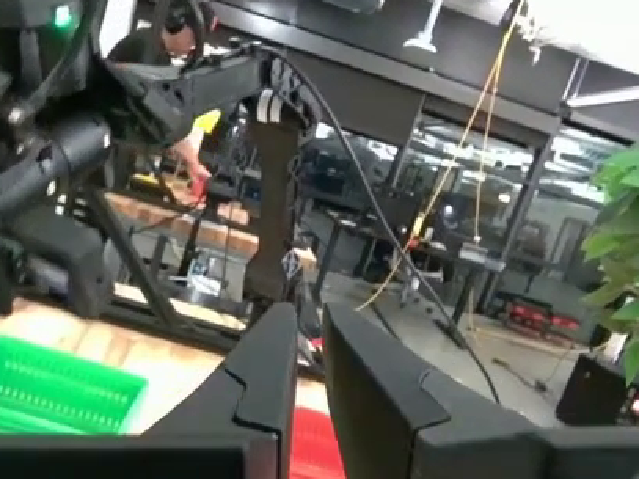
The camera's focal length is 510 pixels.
> distance from camera to the point at (x=509, y=186), in centimetres? Leave out the unit.
404
> ok so the point at (x=481, y=324) and the point at (x=289, y=321), which one is further away from the camera in this shot
point at (x=481, y=324)
> As seen in the photo, which lies farther from the camera: the point at (x=371, y=346) or the point at (x=504, y=171)?
point at (x=504, y=171)
> What is the depth value of the point at (x=525, y=149), in centimetres? Leave out the unit.
399
> Camera distance of the point at (x=537, y=120), in centimetres? Leave out the unit.
387
> how far is the point at (x=509, y=186) from the point at (x=481, y=324) in real life
Use centimetres. Leave out the unit.
120
> How far are the point at (x=504, y=171) and the point at (x=537, y=120) from each other, in centimetres? Leave out the unit.
42
